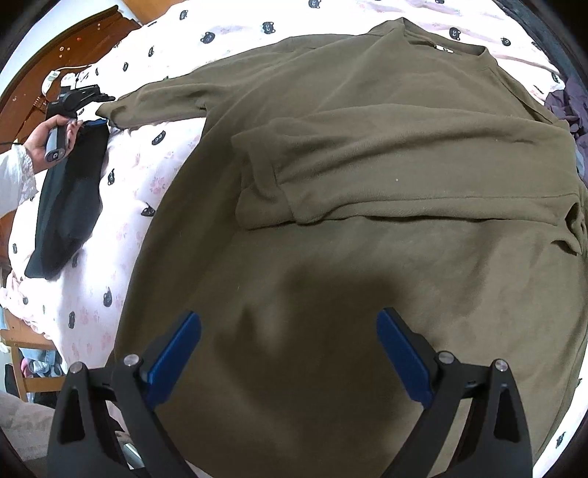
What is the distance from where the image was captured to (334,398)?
0.156 metres

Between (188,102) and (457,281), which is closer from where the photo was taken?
(457,281)

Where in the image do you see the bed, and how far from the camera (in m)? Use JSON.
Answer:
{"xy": [147, 176], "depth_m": 0.299}

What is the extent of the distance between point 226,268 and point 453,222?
22.1cm

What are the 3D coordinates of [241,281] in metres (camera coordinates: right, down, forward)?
(-0.044, 0.034, 0.204)

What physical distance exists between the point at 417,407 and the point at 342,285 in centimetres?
13.5

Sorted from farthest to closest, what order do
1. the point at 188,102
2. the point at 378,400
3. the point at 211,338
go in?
the point at 188,102, the point at 211,338, the point at 378,400

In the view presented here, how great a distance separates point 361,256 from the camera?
0.604 feet

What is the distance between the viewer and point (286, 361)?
178 millimetres

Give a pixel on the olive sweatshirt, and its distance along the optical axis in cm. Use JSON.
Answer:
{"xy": [331, 257], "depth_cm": 19.0}

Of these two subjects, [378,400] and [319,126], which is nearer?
[378,400]

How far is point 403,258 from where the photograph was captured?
0.175 meters

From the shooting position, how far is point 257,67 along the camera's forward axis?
0.298 m

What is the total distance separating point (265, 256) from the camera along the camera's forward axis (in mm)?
205

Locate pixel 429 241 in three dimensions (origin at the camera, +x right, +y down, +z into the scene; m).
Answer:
(0.123, -0.002, 0.172)

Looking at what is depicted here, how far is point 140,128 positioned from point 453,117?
0.552m

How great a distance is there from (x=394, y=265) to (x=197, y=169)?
220 millimetres

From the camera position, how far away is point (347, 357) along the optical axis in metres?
0.165

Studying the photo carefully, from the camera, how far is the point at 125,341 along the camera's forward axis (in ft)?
0.599

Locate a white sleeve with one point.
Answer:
(15, 179)
